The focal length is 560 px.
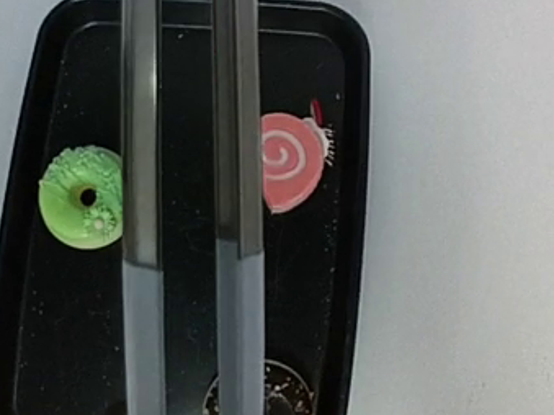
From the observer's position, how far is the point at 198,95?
0.392m

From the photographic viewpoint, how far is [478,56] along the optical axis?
0.404 metres

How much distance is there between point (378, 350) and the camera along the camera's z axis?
37.1 centimetres

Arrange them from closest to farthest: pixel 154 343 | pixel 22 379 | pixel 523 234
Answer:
pixel 154 343 → pixel 22 379 → pixel 523 234

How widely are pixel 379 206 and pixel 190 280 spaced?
13.8cm

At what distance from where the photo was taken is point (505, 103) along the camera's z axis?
0.399 metres

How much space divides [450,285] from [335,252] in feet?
0.277

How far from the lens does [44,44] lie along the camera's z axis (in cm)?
37.2

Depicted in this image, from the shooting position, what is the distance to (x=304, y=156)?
1.160 feet

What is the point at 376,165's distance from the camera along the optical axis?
0.390m

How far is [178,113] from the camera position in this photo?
0.389m

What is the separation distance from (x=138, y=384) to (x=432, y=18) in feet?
1.306

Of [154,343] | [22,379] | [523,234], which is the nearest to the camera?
[154,343]

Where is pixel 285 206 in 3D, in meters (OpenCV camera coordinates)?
(0.005, -0.001, 0.350)

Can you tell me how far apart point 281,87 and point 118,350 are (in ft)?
0.709

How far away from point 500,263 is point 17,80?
384 millimetres

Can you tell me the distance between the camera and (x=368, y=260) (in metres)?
0.379

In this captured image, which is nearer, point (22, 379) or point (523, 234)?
point (22, 379)

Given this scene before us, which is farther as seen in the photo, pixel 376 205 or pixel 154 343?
pixel 376 205

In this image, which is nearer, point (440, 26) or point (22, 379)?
point (22, 379)

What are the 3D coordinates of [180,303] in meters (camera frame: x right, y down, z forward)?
(-0.063, 0.065, 0.370)

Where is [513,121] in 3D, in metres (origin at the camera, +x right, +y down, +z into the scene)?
(0.180, -0.060, 0.397)

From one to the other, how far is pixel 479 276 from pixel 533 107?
0.446 ft
